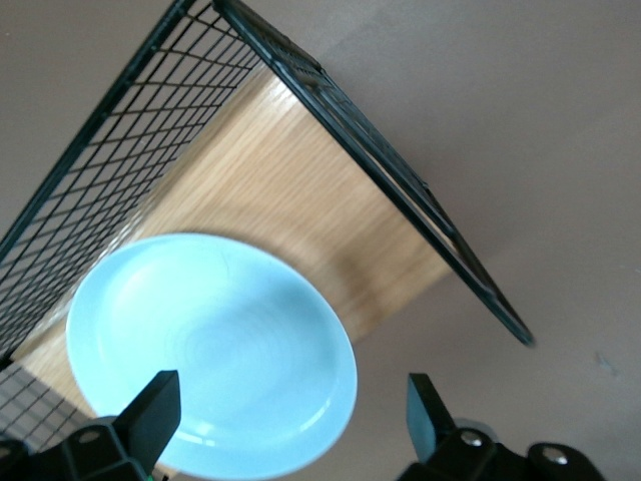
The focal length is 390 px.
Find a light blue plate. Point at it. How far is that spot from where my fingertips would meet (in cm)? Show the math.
Where the fingertips would meet: pixel (297, 383), depth ≈ 16.4 cm
Light blue plate: pixel (203, 306), depth ≈ 24.3 cm
Ahead = object depth - fingertip depth = 24.3 - 16.4 = 7.9 cm
Right of the fingertips ≈ -6.4 cm
Down from the fingertips ≈ -2.0 cm
Total distance = sqrt(ahead^2 + right^2 + down^2) = sqrt(7.9^2 + (-6.4)^2 + (-2.0)^2) = 10.4 cm
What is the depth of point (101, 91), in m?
0.364
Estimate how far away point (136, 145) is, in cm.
17.3
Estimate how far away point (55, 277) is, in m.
0.226
